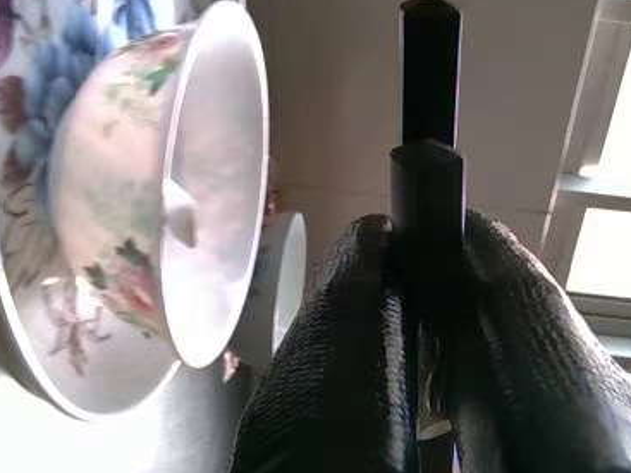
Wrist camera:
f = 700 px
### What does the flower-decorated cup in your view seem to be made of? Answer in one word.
Ceramic

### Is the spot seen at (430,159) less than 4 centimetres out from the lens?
No

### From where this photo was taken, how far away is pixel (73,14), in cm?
I'd say 23.8 centimetres.

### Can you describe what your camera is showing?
The view looks turned sideways, with dark textured gripper fingers around a black rod-like object, beside a flower-patterned cup and other floral-patterned items, and a bright window behind.

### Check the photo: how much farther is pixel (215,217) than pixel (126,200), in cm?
Roughly 10.5 centimetres.

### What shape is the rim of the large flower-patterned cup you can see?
The rim is round, though it looks like an oval from this angle.

